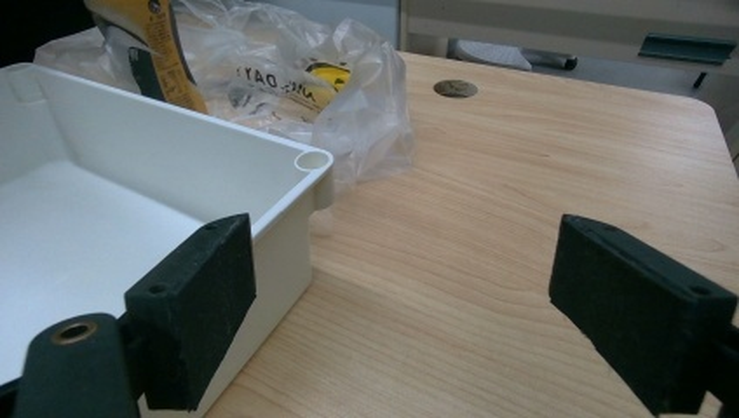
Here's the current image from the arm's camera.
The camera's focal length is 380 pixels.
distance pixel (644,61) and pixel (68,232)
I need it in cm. About 148.3 centimeters.
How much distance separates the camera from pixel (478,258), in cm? About 24.3 centimeters.
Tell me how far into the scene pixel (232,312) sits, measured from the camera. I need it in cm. About 8.6 centimeters.
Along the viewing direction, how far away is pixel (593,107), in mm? About 391 millimeters.
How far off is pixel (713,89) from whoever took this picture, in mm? About 1494 millimeters.
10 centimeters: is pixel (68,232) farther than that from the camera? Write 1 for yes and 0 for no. 1
